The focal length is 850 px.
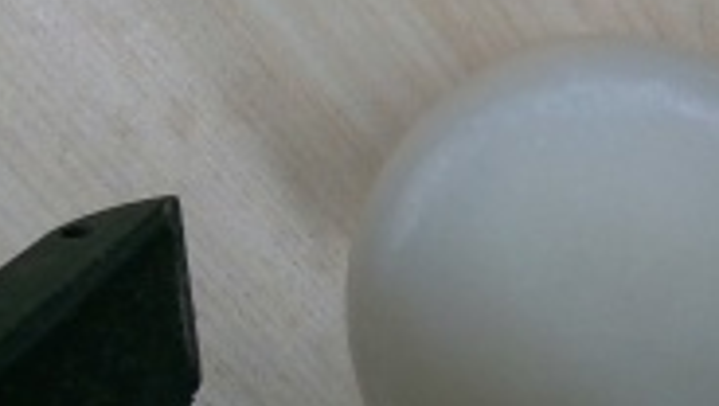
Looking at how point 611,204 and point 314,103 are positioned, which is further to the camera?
point 314,103

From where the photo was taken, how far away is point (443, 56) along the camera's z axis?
0.13 meters

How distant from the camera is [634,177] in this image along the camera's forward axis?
9.3cm

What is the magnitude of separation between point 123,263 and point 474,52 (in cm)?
6.5

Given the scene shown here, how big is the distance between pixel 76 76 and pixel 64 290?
0.07 m

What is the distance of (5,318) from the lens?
0.07m

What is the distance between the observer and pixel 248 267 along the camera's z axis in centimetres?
13.9

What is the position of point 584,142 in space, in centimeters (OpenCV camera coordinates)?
(2.6, -0.7, 9.4)

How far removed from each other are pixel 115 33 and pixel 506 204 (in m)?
0.07

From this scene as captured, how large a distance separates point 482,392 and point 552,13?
5.9 cm

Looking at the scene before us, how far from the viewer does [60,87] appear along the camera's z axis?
13.8 centimetres

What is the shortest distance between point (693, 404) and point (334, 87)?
7.0 centimetres

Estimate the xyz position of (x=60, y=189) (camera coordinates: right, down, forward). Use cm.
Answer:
(-4.4, -0.2, 14.1)

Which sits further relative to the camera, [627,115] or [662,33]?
[662,33]

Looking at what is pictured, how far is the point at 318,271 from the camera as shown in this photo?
137 mm

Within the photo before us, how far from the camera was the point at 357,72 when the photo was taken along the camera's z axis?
0.429 feet

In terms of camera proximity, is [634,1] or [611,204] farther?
[634,1]

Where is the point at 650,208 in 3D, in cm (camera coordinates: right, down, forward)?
(3.3, 0.1, 9.2)

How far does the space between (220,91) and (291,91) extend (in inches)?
0.42

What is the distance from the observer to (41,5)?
0.14 m

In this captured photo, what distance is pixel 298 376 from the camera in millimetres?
141
